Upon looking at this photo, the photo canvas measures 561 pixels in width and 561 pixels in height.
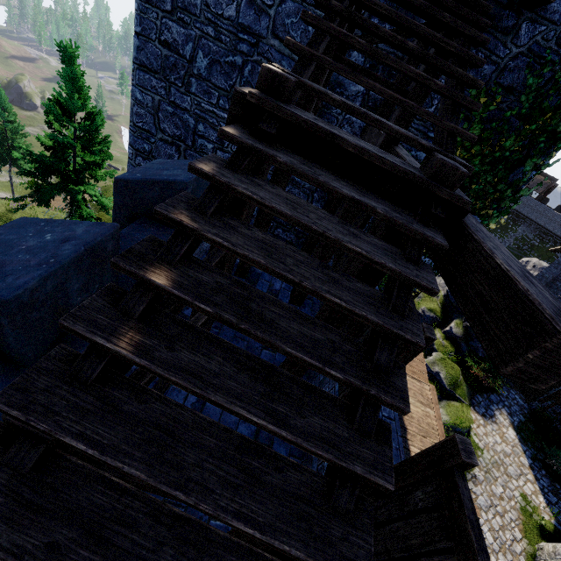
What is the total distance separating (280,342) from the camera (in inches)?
59.7

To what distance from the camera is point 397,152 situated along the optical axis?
3.97 m

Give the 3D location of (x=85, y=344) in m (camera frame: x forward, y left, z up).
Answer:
(3.02, 2.10, -0.69)

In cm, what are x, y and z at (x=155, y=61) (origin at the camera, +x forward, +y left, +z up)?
(684, 305, 533)

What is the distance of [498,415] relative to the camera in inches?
630

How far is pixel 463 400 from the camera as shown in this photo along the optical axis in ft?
52.6

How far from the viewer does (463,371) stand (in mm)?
17688

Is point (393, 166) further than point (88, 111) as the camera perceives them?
No

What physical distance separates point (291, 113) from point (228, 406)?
1899 millimetres

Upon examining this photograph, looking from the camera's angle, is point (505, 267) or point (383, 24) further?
point (383, 24)

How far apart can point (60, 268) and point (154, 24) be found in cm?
705

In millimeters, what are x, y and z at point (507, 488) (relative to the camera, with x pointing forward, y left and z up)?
(13344, -10779, -9904)

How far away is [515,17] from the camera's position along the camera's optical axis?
495 cm

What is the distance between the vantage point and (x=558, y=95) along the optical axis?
5.28m

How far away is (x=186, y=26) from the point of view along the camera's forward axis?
6293 mm

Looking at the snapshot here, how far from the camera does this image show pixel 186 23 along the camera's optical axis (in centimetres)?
626

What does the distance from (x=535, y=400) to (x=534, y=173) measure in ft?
61.5

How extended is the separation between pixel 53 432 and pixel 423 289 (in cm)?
206

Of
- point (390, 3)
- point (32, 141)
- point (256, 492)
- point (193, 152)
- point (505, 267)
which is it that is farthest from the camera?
point (32, 141)

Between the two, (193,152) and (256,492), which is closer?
(256,492)

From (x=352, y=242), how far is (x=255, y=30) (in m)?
6.67

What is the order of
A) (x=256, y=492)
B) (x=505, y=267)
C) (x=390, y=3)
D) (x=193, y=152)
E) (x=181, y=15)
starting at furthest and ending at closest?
(x=193, y=152) → (x=181, y=15) → (x=390, y=3) → (x=505, y=267) → (x=256, y=492)

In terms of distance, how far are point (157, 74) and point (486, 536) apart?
20.4 m
